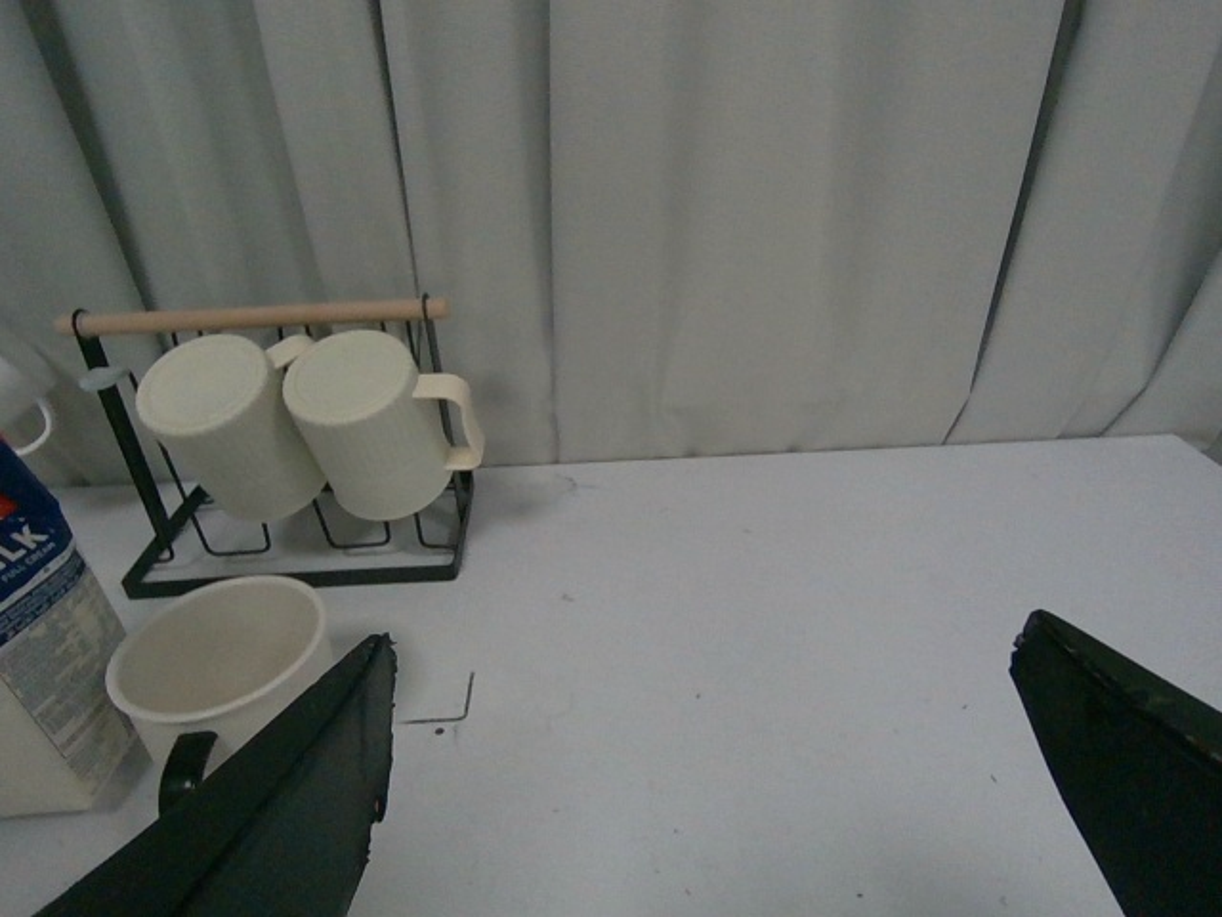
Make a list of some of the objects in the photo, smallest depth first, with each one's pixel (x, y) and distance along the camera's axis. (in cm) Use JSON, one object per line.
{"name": "milk carton", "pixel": [62, 738], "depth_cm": 31.9}
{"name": "cream mug", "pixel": [226, 658], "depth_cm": 39.6}
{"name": "cream mug", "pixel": [361, 404], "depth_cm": 41.8}
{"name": "cream mug", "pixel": [214, 402], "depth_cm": 41.8}
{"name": "black metal dish rack", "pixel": [430, 545], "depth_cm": 53.3}

